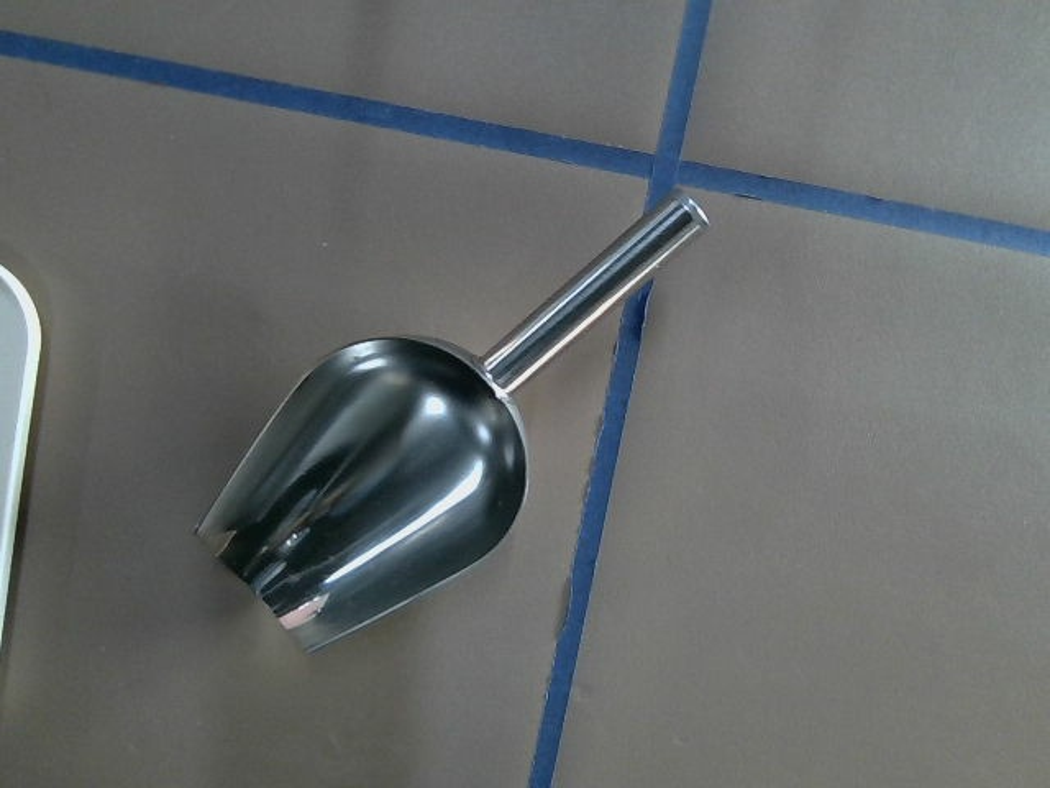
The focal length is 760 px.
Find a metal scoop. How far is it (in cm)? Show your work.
Location: (386, 486)
Endpoints: (260, 598), (678, 191)
Span in the image = sqrt((678 - 260)**2 + (598 - 191)**2) = 583 px
True span ~ 23.7 cm
Distance = focal length * true span / span in the image = 760 * 23.7 / 583 = 30.9 cm
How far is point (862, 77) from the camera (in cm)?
31.3
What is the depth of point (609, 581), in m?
0.333
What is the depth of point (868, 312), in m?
0.322
